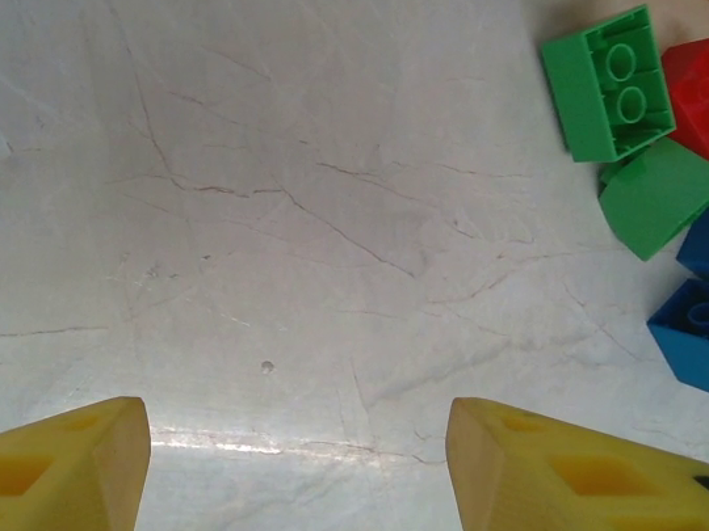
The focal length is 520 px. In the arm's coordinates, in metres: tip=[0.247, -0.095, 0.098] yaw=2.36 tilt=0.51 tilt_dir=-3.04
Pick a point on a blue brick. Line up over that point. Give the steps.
Blue brick: pixel (689, 333)
Spot straight below the gripper: (213, 324)
Offset right in the image ≈ 0.201 m
Offset up in the image ≈ -0.018 m
Image right, in the arm's axes = (cos(yaw), sin(yaw)) = (cos(2.36), sin(2.36)) = (-0.710, 0.704)
Image up, in the arm's axes = (-sin(yaw), cos(yaw)) = (-0.704, -0.710)
Move = offset right × image right + offset up × image up = 0.201 × (-0.710, 0.704) + (-0.018) × (-0.704, -0.710) = (-0.130, 0.154) m
New position = tip + move = (0.247, -0.095) + (-0.130, 0.154) = (0.117, 0.059) m
Length of the move = √((-0.130)² + 0.154²) = 0.202 m
Lined up before moving (within 0.02 m)? 0.202 ≥ 0.02, so no
